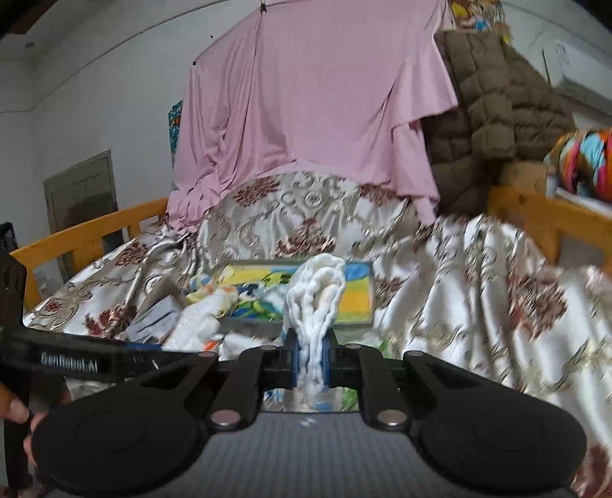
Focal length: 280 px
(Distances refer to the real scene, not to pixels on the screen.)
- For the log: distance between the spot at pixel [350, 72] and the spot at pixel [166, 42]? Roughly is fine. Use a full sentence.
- The real-world distance between the spot at pixel [350, 72] and the spot at pixel [166, 42] is approximately 103 centimeters.
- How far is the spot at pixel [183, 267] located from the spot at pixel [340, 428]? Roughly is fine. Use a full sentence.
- A string stretched from the spot at pixel [183, 267] to the spot at pixel [340, 428] would measure 65 centimeters.
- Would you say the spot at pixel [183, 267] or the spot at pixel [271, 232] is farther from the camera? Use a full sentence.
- Between the spot at pixel [183, 267] and the spot at pixel [271, 232], the object deeper in the scene is the spot at pixel [271, 232].
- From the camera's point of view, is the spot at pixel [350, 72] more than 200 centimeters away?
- No
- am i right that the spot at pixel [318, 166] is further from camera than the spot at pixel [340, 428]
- Yes
